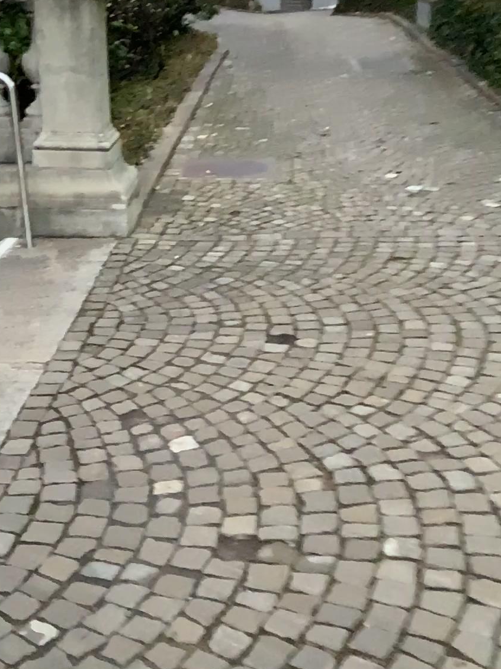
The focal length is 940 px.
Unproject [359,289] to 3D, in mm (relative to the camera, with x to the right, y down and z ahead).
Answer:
(509, -211, 4408)

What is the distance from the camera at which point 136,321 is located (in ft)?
13.4

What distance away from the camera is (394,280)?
14.8ft

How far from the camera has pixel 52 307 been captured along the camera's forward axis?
421 cm

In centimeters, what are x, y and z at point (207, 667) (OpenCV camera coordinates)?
(-10, 75, 213)

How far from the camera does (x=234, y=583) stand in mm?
2413

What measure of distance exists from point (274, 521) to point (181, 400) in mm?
841

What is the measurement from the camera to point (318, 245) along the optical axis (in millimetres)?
4981

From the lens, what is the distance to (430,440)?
10.1 ft

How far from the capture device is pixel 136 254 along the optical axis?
489 cm

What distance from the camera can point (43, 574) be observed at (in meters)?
2.46

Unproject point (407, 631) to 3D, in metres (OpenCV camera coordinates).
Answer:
(0.37, 0.69, 2.21)

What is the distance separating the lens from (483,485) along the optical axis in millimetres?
2810

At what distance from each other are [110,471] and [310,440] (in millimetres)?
658
